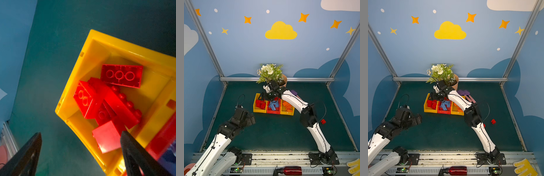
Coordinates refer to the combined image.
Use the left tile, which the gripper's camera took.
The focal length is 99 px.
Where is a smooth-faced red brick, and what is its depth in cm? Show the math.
Pixel: (107, 140)
Edges: (97, 142), (125, 129)
Span in the image = √((125 - 97)² + (142 - 129)²) = 31 px
Real span ≈ 4.2 cm
Depth = focal length × real span / span in the image = 99 × 4.2 / 31 = 13.4 cm
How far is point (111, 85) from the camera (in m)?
0.17
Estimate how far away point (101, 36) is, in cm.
12.5
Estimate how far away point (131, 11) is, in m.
0.17
